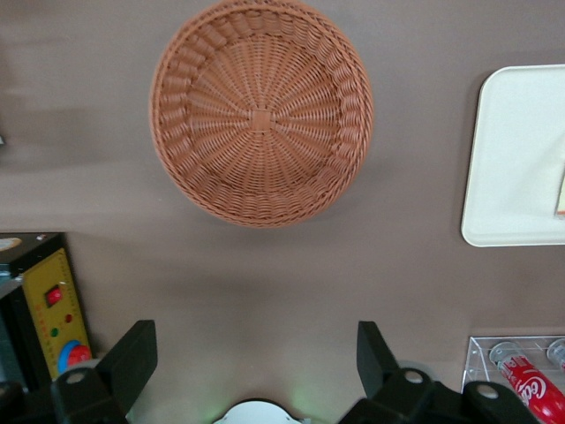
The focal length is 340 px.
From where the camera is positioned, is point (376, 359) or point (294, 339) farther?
point (294, 339)

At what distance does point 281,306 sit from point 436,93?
0.417m

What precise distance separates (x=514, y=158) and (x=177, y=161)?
1.618 feet

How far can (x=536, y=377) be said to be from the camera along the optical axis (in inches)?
21.30

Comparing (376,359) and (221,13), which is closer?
(376,359)

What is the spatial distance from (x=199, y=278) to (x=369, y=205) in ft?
1.012

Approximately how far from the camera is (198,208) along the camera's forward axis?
1.788ft

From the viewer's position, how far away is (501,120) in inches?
19.20

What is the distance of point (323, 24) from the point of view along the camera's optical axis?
1.340 feet

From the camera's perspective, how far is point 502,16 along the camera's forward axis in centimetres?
44.7

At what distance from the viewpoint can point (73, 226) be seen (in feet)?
1.841

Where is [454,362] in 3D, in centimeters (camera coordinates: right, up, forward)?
(31.4, -27.1, 63.1)

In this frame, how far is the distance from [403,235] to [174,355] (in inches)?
18.56

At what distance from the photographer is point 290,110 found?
48.3cm

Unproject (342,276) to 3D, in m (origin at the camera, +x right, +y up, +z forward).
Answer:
(0.098, -0.100, 0.578)

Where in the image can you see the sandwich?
(562, 189)

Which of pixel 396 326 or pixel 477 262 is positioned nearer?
pixel 477 262

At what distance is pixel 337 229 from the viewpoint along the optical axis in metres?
0.550

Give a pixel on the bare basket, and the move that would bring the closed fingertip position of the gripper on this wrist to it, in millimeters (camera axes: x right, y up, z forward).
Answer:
(177, 88), offset (-133, 226, 299)
